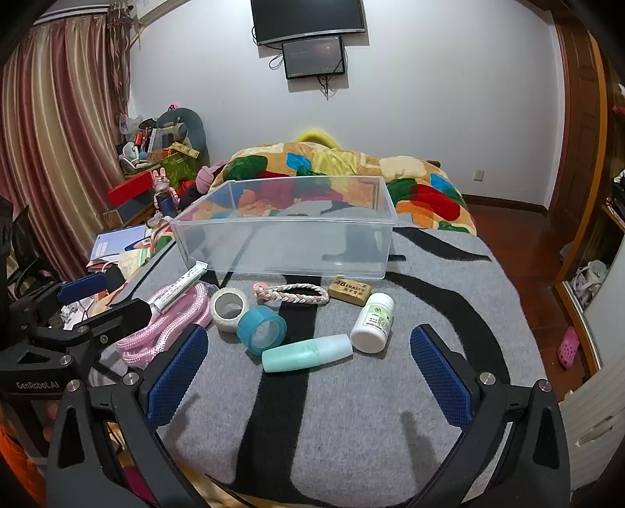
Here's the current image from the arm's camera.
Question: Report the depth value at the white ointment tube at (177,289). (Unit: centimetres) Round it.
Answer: Approximately 22 centimetres.

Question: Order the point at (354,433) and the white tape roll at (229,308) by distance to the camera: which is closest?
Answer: The point at (354,433), it seems.

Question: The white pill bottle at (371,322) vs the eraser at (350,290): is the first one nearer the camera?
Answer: Yes.

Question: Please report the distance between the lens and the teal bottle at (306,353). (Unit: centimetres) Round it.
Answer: Its depth is about 17 centimetres.

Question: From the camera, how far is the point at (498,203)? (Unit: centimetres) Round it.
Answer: 156 centimetres from the camera.

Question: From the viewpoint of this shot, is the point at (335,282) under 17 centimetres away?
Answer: No.

